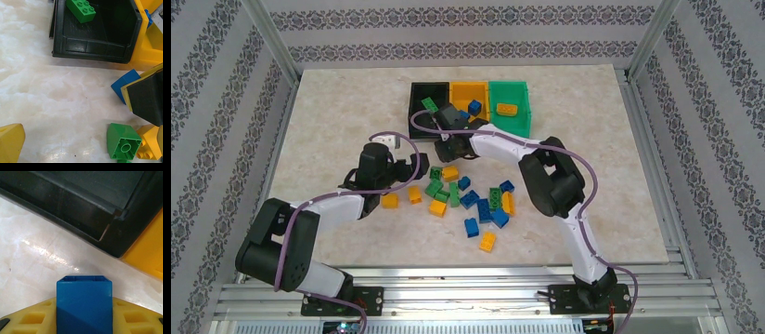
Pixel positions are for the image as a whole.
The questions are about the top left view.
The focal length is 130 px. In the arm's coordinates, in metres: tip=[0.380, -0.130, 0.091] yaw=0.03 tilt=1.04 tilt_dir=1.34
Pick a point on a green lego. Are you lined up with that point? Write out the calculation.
Green lego: pixel (122, 141)
Going straight down, the gripper lands at: (63, 142)
Offset right in the picture ≈ 0.067 m
Offset up in the picture ≈ 0.003 m
Picture right, in the arm's axes = (cos(yaw), sin(yaw)) = (cos(0.03), sin(0.03)) = (1.000, 0.030)
Picture up, in the arm's axes = (-sin(yaw), cos(yaw)) = (-0.030, 1.000)
Move = offset right · picture right + offset up · picture up = 0.067 · (1.000, 0.030) + 0.003 · (-0.030, 1.000) = (0.067, 0.005) m
New position = tip + move = (0.380, -0.130) + (0.067, 0.005) = (0.447, -0.125) m
Length of the move = √(0.067² + 0.005²) = 0.067 m
Lined up (within 0.02 m)? 0.067 ≥ 0.02, so no
